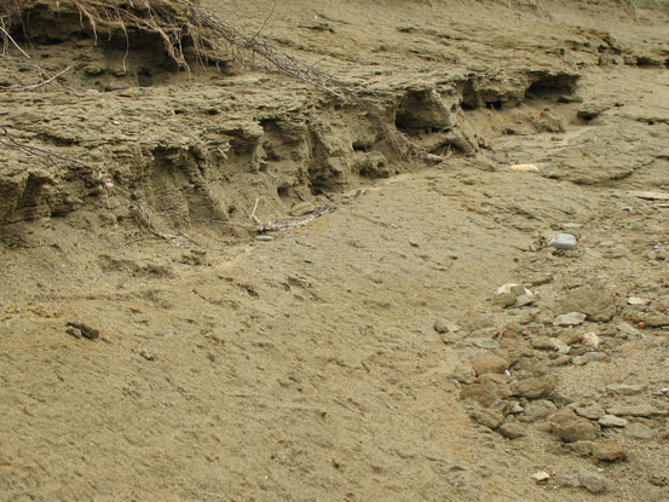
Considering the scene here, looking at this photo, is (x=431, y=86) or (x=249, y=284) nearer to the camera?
(x=249, y=284)

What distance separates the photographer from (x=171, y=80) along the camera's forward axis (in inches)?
147

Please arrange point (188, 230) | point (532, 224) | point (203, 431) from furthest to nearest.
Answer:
point (532, 224)
point (188, 230)
point (203, 431)

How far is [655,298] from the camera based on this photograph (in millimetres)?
3175

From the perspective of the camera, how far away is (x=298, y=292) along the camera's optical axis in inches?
116

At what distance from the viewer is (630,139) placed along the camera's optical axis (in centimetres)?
491

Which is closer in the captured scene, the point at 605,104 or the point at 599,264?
the point at 599,264

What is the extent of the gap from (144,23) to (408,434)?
234 centimetres

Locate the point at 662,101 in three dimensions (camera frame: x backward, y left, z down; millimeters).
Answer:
(-5656, -2312, -1061)

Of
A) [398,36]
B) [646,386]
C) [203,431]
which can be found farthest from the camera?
[398,36]

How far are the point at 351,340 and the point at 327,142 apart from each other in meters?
1.39

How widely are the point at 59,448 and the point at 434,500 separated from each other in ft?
3.22

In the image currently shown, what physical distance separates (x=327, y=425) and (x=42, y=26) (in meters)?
2.34

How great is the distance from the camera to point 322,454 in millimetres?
2212

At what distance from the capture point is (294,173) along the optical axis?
372 centimetres

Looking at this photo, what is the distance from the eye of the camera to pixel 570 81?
5.57 m

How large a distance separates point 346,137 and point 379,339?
1448 mm

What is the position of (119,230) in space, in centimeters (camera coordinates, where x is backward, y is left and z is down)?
(-283, 77, -7)

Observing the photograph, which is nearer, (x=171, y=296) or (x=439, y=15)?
(x=171, y=296)

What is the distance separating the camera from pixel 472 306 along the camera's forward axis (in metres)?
3.21

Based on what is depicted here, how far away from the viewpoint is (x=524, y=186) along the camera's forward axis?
13.9 ft

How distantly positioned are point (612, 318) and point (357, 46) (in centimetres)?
252

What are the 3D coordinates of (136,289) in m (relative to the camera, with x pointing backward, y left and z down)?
(-2.62, 0.66, 0.13)
